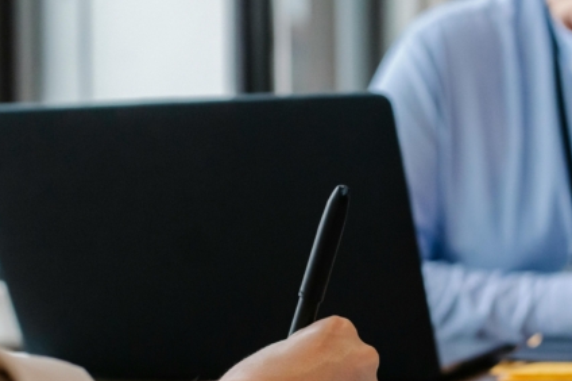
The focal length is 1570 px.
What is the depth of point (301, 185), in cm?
111.7
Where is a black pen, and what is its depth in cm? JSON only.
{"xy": [321, 260], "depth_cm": 99.8}
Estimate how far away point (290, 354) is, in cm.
94.4
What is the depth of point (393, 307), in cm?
114.0
